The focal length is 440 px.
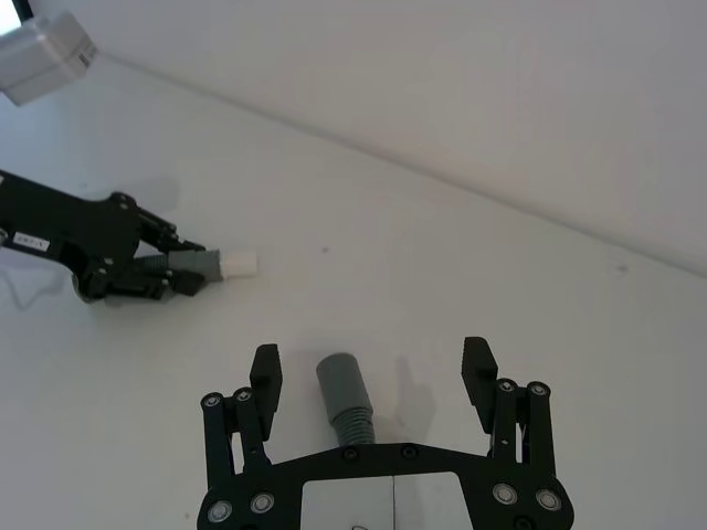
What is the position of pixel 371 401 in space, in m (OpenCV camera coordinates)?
(0.011, 0.094, 0.298)

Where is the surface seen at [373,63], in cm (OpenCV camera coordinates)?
(1.8, -20.6, 44.0)

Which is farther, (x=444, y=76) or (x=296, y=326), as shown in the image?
(x=444, y=76)

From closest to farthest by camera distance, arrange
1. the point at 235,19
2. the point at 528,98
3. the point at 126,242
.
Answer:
the point at 126,242
the point at 528,98
the point at 235,19

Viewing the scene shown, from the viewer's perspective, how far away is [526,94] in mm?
392

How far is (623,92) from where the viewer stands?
1.166 feet

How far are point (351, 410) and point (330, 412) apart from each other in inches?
0.56

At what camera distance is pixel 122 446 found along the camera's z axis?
258 mm

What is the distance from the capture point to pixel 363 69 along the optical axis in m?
0.450

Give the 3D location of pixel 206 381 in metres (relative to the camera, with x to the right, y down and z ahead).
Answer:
(-0.102, 0.079, 0.294)

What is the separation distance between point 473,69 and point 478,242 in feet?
0.529

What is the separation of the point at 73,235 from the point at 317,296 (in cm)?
17.8

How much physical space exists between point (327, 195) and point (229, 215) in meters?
0.102

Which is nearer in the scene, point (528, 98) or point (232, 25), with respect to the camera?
point (528, 98)

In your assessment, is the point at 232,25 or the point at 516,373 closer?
the point at 516,373

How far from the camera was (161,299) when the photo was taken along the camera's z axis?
341 mm

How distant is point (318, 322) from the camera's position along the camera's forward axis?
33.9 centimetres

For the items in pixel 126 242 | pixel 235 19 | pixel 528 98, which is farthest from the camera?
pixel 235 19

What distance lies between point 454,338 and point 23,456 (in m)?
0.289

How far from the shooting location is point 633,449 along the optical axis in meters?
0.287

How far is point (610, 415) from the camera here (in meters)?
0.301

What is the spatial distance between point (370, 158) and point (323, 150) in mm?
57

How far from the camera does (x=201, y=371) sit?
0.299 m
